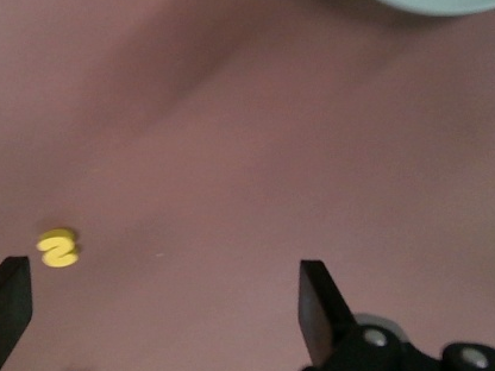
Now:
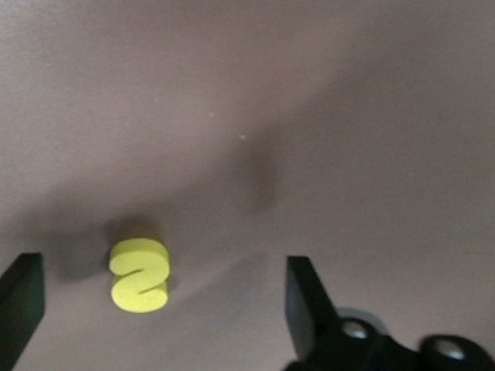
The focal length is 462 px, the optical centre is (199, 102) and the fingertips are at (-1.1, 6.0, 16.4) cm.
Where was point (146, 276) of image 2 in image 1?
[61, 248]
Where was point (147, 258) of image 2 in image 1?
[61, 240]
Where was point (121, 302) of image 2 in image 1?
[50, 263]
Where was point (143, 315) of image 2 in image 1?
[59, 269]
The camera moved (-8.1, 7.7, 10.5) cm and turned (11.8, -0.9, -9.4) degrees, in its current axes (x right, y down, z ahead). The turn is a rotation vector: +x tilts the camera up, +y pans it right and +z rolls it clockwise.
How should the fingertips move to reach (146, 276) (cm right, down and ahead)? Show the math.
Same point in image 1: (61, 248)
Lens distortion: small
Corrected for the turn = (61, 248) rotated by (-11.8, 0.9, 9.4) degrees = (25, 333)
Shift in x = 25 − 146 = -121 px
Pixels from centre = 25 − 199 = -174 px
Depth = (focal length × move right − pixels from centre × move ahead) / shift = (462 × (-8.1) − (-174) × 10.5) / (-121) = (-3742.2 − (-1827)) / (-121) = -1915.2 / (-121) = 15.8 cm
Right of the camera = (x − centre x) × depth / focal length = (146 − 199) × 15.8 / 462 = -1.8 cm
Down from the camera = (y − centre y) × depth / focal length = (276 − 102) × 15.8 / 462 = 6.0 cm
From the fingertips = (right, down, depth) − fingertips = (-1.8, 6.0, 15.8) − (-1.1, 6.0, 16.4) = (-0.7, 0.0, -0.6) cm
If I closed now, would that point be between the fingertips? yes
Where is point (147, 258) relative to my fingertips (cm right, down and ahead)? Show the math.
Same point in image 1: (61, 240)
Lens distortion: small
Corrected for the turn = (61, 240) rotated by (-11.8, 0.9, 9.4) degrees = (27, 324)
Shift in x = 27 − 147 = -120 px
Pixels from centre = 27 − 199 = -172 px
Depth = (focal length × move right − pixels from centre × move ahead) / shift = (462 × (-8.1) − (-172) × 10.5) / (-120) = (-3742.2 − (-1806)) / (-120) = -1936.2 / (-120) = 16.1 cm
Right of the camera = (x − centre x) × depth / focal length = (147 − 199) × 16.1 / 462 = -1.8 cm
Down from the camera = (y − centre y) × depth / focal length = (258 − 102) × 16.1 / 462 = 5.4 cm
From the fingertips = (right, down, depth) − fingertips = (-1.8, 5.4, 16.1) − (-1.1, 6.0, 16.4) = (-0.7, -0.6, -0.3) cm
If I closed now, would that point be between the fingertips? yes
